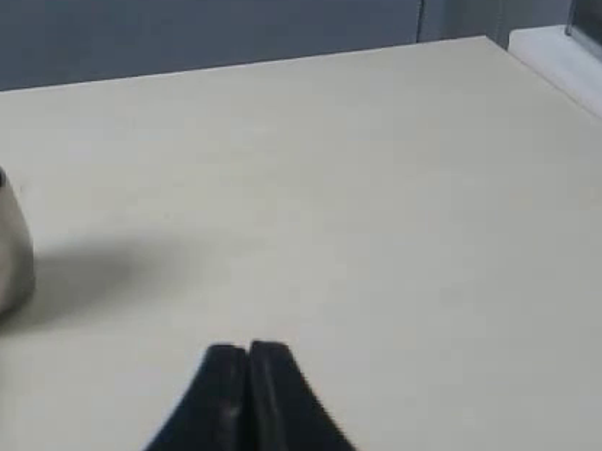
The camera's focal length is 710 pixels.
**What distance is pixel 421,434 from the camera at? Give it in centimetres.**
33.5

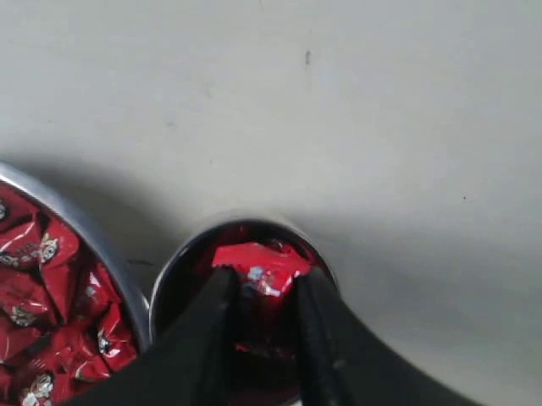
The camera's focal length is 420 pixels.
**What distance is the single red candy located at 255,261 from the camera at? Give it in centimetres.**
10.9

